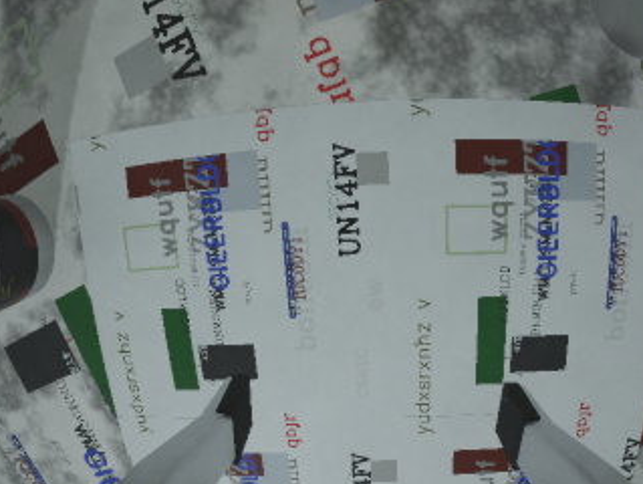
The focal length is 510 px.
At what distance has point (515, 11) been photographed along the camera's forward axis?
0.673ft

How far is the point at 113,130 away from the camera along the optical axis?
0.23m

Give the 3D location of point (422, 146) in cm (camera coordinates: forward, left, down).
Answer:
(22.0, -4.4, -4.3)

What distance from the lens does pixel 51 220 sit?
0.810ft

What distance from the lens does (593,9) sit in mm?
198

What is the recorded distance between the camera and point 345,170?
0.23 meters

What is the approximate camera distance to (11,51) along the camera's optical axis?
0.23m

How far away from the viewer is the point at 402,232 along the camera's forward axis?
0.745 feet

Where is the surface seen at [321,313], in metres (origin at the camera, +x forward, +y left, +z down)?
(0.237, 0.000, 0.034)

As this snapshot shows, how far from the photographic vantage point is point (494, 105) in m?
0.21

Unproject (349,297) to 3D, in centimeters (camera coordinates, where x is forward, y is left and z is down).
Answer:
(23.5, -1.3, 2.6)

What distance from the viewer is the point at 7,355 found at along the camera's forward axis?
0.27m
